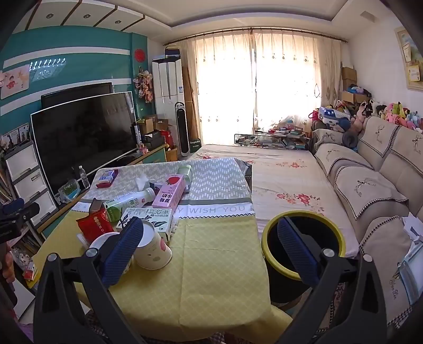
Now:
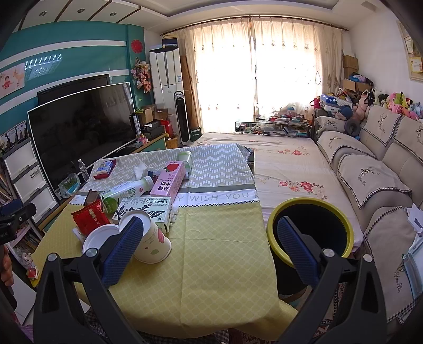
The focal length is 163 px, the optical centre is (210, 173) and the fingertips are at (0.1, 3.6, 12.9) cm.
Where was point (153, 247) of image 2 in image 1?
[155, 254]
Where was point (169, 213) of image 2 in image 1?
[170, 224]
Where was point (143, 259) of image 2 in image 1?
[145, 266]
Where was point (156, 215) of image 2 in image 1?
[158, 225]
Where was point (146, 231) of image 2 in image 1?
[149, 239]
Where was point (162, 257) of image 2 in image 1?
[163, 263]
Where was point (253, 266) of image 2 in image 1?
[247, 274]
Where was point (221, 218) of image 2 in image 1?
[219, 230]
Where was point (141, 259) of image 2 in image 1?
[143, 265]
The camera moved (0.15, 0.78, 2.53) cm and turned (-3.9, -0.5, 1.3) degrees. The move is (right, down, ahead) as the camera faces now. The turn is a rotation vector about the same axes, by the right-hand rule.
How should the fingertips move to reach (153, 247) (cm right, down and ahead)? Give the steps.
In image 1: (155, 254)
Lens distortion: too large to triangulate
Depth ≈ 22.0 cm
Right of the camera ≈ -8.6 cm
Down from the camera ≈ 11.3 cm
Offset = (right, down, depth) − fingertips = (-8.6, 11.3, 22.0) − (0.1, 3.6, 12.9) = (-8.7, 7.7, 9.1) cm
Between the fingers? no
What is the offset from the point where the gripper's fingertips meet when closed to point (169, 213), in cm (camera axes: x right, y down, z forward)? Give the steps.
In image 1: (170, 224)
Lens distortion: small
Without the rotation = (170, 224) rotated by (3.9, 0.5, -1.3) degrees = (173, 213)
Shift in x = 173 − 169 = 4 px, too small to triangulate
Depth ≈ 30.5 cm
Right of the camera ≈ -7.9 cm
Down from the camera ≈ 7.9 cm
Offset = (right, down, depth) − fingertips = (-7.9, 7.9, 30.5) − (0.1, 3.6, 12.9) = (-8.0, 4.3, 17.6) cm
Between the fingers? no
